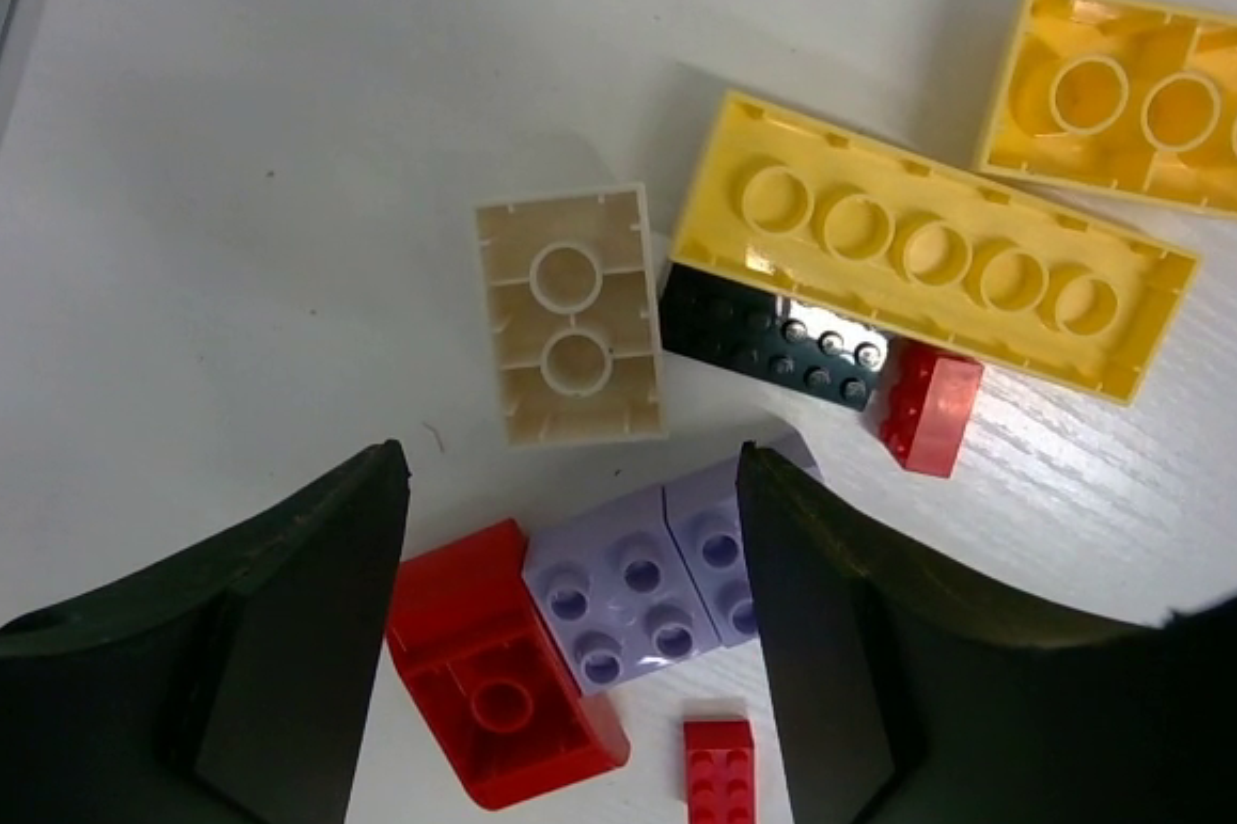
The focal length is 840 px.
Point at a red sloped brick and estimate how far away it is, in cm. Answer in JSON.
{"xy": [503, 688], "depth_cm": 17.5}
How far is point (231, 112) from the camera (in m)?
0.167
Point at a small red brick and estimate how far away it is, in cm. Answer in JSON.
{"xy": [721, 775], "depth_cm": 19.3}
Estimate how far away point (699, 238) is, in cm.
15.6
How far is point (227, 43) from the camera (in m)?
0.164
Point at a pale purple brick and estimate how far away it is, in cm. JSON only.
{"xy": [652, 596], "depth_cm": 16.8}
